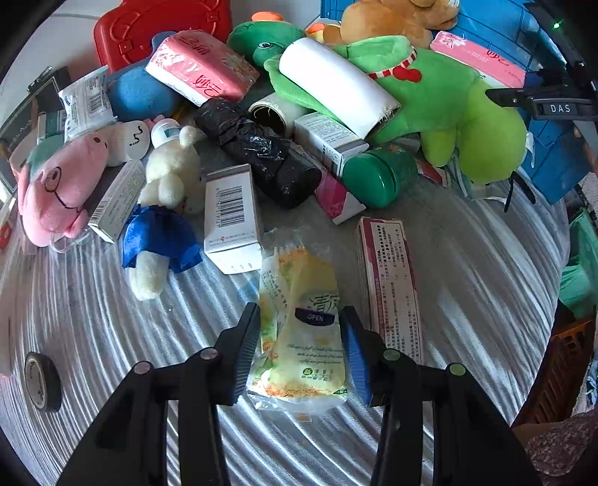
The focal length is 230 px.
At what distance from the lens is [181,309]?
0.447 ft

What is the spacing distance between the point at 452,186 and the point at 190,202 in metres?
0.250

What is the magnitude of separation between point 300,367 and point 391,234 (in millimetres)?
105

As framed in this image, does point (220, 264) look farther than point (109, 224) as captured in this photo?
No

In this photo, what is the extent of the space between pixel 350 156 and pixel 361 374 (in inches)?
6.17

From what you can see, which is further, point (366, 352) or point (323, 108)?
point (323, 108)

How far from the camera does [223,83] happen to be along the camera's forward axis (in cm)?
20.8

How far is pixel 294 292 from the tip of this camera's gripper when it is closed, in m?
0.026

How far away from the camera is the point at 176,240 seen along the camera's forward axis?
0.134 m

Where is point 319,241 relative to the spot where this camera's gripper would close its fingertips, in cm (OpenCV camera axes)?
(1.5, -4.3, 3.2)

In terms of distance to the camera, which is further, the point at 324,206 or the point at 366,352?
the point at 324,206

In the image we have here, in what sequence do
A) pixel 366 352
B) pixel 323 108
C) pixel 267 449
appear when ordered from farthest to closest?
pixel 323 108, pixel 267 449, pixel 366 352

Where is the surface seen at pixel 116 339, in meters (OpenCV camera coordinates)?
(-0.134, 0.064, 0.121)

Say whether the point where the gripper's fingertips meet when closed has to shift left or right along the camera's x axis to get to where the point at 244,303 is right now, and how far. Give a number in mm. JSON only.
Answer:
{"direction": "left", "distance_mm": 34}

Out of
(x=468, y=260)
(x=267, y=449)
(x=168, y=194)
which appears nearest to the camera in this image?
(x=267, y=449)

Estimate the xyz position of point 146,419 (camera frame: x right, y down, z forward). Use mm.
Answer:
(-43, 48, 41)

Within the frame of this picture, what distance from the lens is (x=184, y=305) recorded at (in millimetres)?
138

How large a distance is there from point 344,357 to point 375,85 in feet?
0.689

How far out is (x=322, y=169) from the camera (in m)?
0.185

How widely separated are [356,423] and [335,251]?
117 millimetres

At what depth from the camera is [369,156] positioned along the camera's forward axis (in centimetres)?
15.6

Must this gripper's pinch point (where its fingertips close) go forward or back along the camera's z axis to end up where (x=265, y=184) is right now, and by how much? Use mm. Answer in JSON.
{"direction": "forward", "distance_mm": 42}

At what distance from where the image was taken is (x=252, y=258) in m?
0.139

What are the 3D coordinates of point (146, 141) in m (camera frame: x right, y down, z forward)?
(-0.180, -0.132, 0.205)

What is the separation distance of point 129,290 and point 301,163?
16.6 cm

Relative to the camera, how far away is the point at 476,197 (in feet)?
0.604

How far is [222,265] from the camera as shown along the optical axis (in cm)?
14.0
